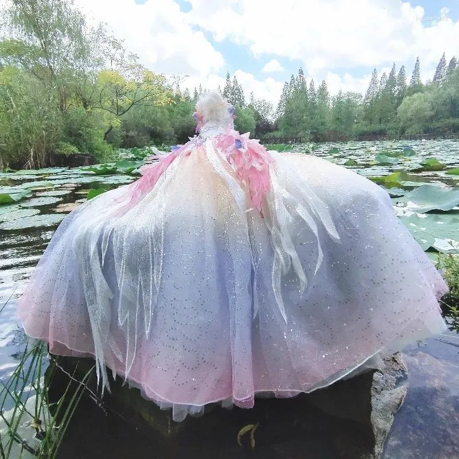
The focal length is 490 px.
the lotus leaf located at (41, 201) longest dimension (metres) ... 0.26
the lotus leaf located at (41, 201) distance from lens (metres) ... 3.06
